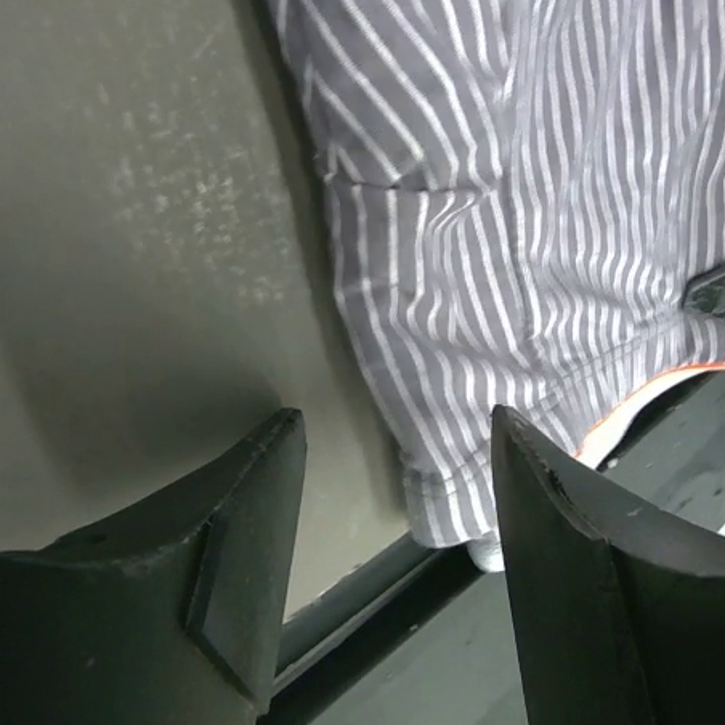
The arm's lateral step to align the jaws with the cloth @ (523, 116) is 0.03 metres to the right.
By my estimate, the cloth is 0.16 metres from the camera.
